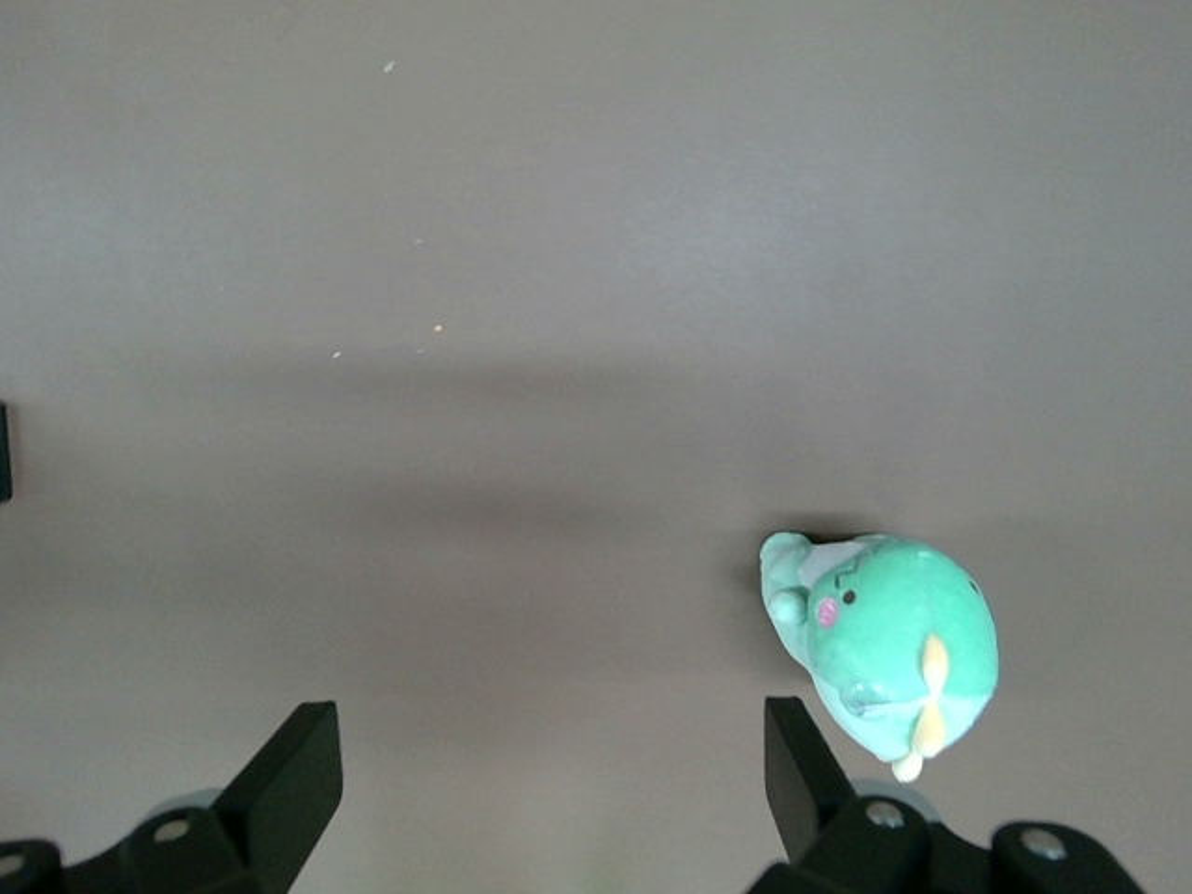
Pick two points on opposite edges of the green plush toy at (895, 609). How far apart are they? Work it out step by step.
Physical size ~ 10.1 cm
Edge pixels: (815, 682), (951, 561)
Size in pixels = sqrt((951 - 815)**2 + (682 - 561)**2) = 182 px
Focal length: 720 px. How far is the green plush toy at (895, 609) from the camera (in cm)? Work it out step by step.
Depth = focal length * physical size / size in pixels = 720 * 10.1 / 182 = 40.0 cm
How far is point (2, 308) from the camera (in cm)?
54.5
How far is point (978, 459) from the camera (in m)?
0.523
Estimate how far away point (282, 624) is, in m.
0.585
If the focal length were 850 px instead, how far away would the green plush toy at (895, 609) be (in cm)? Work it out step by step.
Depth = focal length * physical size / size in pixels = 850 * 10.1 / 182 = 47.2 cm
